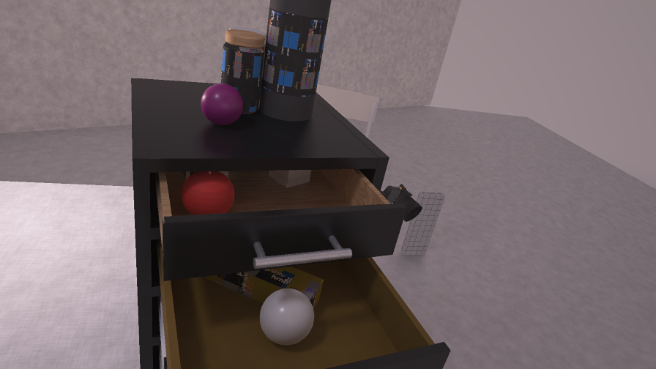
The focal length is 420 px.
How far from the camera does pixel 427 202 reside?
2.466 m

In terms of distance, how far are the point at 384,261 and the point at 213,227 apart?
2.204 metres

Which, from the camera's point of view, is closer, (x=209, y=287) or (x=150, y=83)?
(x=209, y=287)

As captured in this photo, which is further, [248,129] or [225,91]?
[248,129]

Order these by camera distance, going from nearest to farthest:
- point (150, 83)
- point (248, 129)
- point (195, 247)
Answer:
point (195, 247)
point (248, 129)
point (150, 83)

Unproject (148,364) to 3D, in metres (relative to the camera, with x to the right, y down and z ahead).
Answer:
(-0.262, 0.264, 0.620)

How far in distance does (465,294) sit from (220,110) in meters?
2.175

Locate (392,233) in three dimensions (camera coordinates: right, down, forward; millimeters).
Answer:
(81, 62, 531)

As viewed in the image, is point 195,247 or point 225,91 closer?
point 195,247

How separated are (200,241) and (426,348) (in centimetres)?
26.1

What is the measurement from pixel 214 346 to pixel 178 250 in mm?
138

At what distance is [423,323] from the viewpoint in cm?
213.4

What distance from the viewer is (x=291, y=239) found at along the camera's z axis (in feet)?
1.554

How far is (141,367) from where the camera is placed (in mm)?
617

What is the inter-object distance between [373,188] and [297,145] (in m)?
0.119

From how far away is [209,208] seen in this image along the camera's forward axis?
0.515 metres

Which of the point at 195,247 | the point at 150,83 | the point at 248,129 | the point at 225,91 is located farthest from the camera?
the point at 150,83

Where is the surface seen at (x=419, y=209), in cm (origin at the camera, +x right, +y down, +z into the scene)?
(29.2, 8.1, 135.8)

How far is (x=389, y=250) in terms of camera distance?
1.782 ft

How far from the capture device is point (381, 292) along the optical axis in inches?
22.08

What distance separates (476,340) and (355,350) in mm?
1818

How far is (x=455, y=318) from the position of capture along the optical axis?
220.8 cm

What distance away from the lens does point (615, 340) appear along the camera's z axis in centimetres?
227.5
